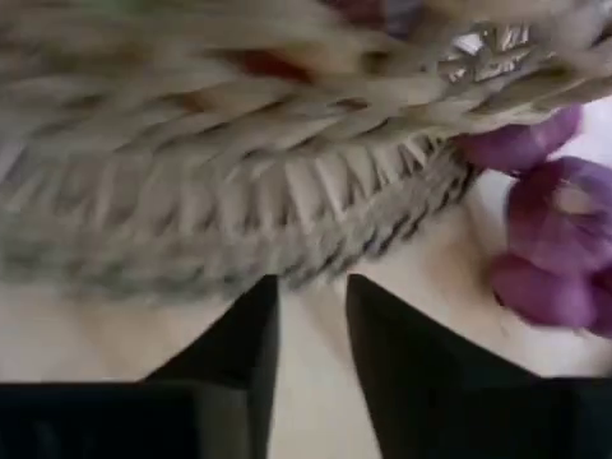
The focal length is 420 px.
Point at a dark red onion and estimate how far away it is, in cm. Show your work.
Location: (573, 216)
Edges: (568, 157), (578, 275)
Span in pixels = sqrt((578 - 568)**2 + (275 - 157)**2) = 118 px
Physical span ~ 5.6 cm
Distance = focal length * physical span / span in pixels = 420 * 5.6 / 118 = 19.9 cm
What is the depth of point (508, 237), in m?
0.212
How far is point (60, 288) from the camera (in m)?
0.157
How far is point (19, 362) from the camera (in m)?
0.154
